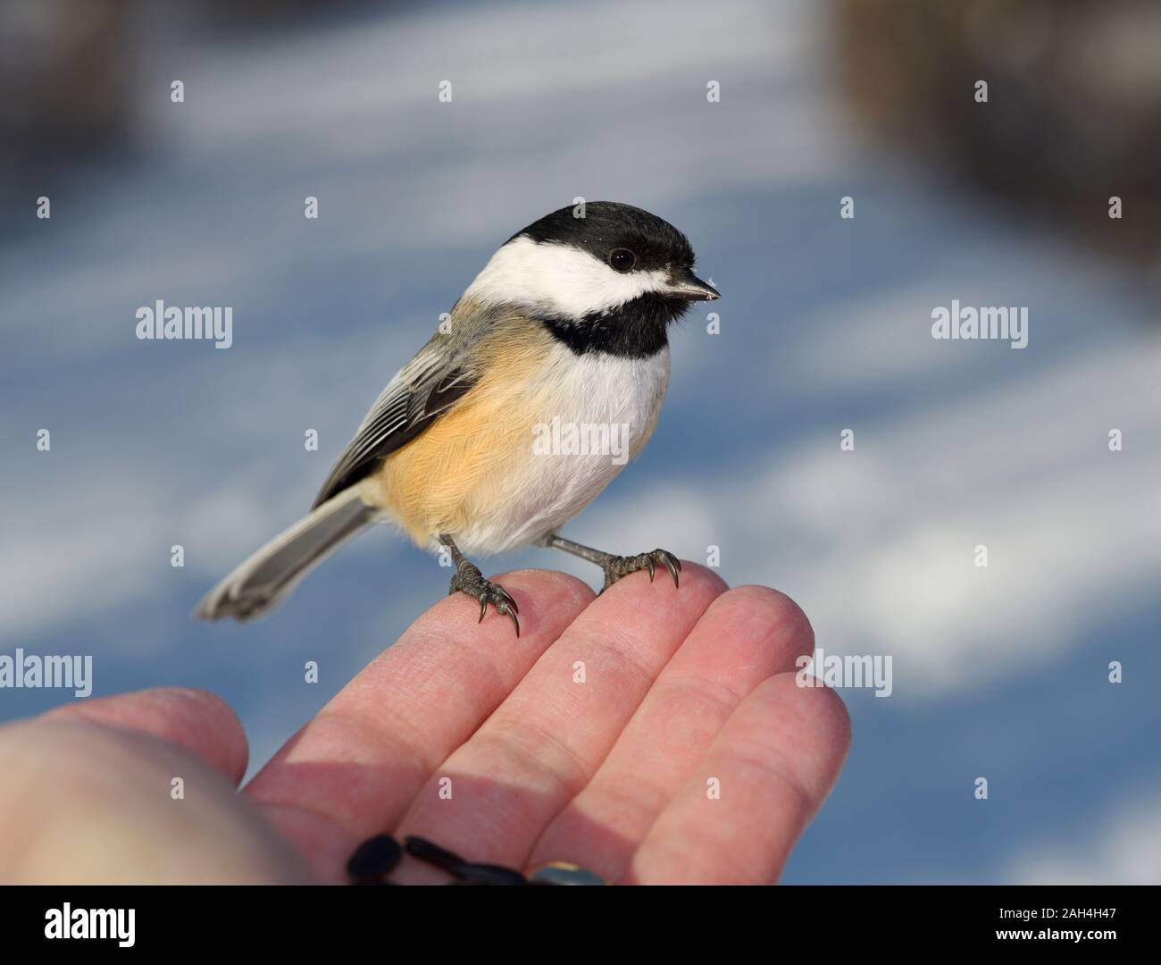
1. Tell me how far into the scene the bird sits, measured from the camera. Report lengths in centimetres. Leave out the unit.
27.5
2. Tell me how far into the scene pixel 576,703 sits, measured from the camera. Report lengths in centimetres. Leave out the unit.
24.9
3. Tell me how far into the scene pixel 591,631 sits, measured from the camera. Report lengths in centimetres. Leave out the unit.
26.4
